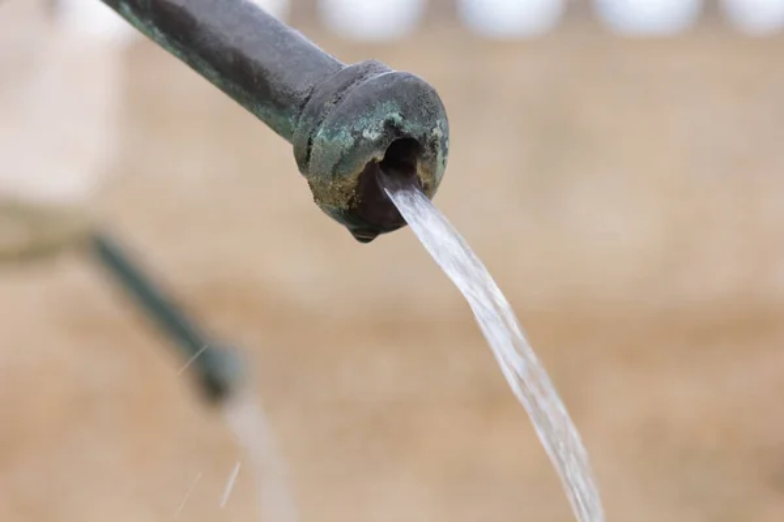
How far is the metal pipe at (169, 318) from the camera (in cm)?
288.5
